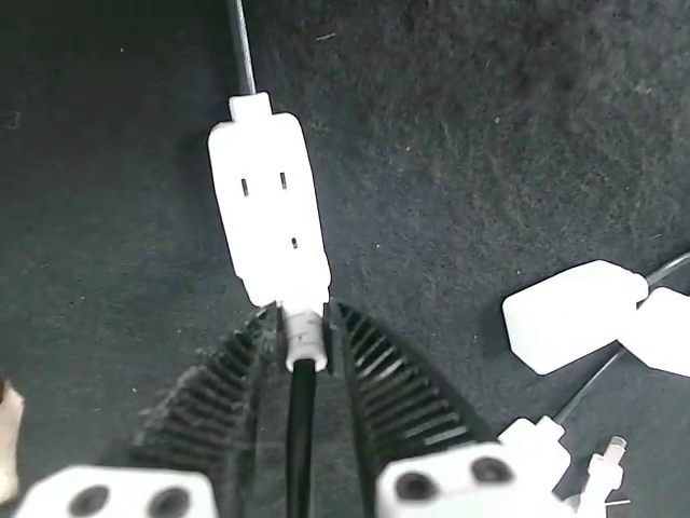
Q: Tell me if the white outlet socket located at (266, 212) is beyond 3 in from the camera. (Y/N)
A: Y
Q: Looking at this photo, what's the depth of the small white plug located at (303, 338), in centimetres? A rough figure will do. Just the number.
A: 13
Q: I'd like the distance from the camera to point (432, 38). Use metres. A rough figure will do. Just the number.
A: 0.16
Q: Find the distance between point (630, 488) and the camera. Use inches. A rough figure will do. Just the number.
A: 11
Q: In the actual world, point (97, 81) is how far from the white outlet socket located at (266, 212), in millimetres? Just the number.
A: 63
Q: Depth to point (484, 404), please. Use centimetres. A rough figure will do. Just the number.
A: 22
